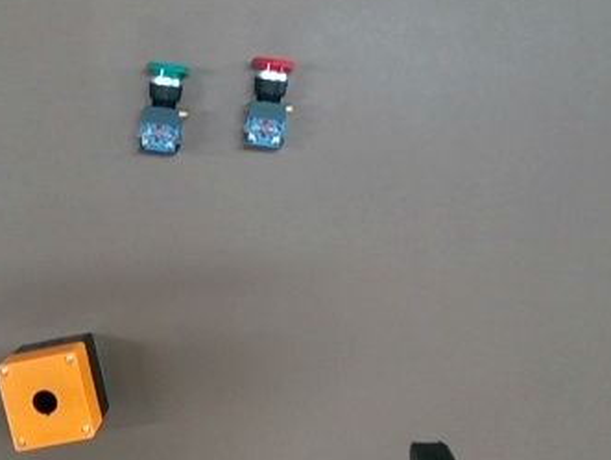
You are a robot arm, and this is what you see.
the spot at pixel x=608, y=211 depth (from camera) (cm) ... 67.6
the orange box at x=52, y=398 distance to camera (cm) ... 61.9
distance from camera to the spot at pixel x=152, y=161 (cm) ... 64.6
